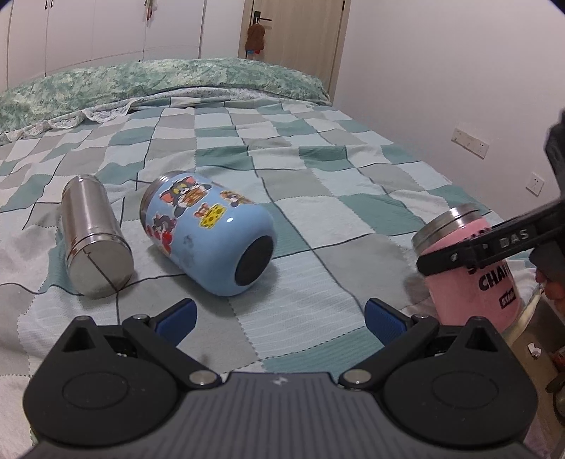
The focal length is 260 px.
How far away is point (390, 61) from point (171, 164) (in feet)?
6.084

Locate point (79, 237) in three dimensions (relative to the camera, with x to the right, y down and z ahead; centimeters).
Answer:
(-16.0, 0.1, 16.4)

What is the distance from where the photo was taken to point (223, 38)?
151.1 centimetres

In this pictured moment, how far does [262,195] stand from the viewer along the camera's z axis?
1.145 feet

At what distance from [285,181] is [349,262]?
179 millimetres

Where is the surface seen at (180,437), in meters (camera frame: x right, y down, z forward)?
(-0.021, 0.041, 0.039)

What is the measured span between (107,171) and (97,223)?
0.765ft

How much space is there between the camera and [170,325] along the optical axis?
0.355 feet

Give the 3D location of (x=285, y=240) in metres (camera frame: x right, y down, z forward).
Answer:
(0.004, 0.005, 0.280)

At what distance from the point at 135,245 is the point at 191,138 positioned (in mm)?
332

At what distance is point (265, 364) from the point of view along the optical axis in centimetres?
16.5

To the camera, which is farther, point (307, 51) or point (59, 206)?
point (307, 51)

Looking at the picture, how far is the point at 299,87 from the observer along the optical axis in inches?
35.68

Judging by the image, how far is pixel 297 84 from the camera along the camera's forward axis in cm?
90.9

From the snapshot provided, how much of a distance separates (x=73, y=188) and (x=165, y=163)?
172 mm

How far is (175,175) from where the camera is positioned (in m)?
0.216

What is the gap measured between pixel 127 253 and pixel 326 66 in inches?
91.43

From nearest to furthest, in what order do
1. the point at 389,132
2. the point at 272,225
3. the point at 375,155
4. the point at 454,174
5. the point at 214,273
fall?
1. the point at 214,273
2. the point at 272,225
3. the point at 375,155
4. the point at 454,174
5. the point at 389,132

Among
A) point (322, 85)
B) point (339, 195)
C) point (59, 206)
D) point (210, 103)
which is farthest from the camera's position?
point (322, 85)

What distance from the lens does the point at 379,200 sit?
381 millimetres

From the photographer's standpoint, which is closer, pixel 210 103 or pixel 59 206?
pixel 59 206

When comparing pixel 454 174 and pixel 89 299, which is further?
pixel 454 174

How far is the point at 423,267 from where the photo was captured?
0.584 feet
